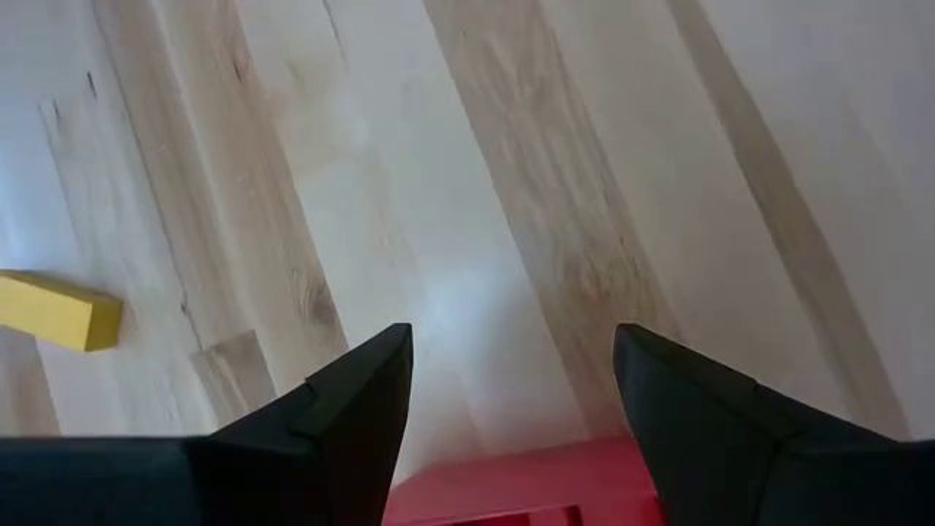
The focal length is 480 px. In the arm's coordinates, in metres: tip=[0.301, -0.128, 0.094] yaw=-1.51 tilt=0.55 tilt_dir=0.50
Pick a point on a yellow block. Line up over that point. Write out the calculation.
Yellow block: pixel (69, 314)
Where the gripper would land: (552, 343)
Gap right in the picture ~ -0.233 m
Gap up in the picture ~ 0.013 m
Picture right, in the arm's axes = (cos(yaw), sin(yaw)) = (cos(-1.51), sin(-1.51)) = (0.061, -0.998)
Picture up, in the arm's axes = (-sin(yaw), cos(yaw)) = (0.998, 0.061)
Move = gap right * picture right + gap up * picture up = -0.233 * (0.061, -0.998) + 0.013 * (0.998, 0.061) = (-0.001, 0.233) m
Goal = tip + move = (0.301, -0.128) + (-0.001, 0.233) = (0.300, 0.105) m
Length of the move = sqrt((-0.001)**2 + 0.233**2) = 0.233 m
Lined up before moving (within 0.02 m)? 0.233 >= 0.02, so no
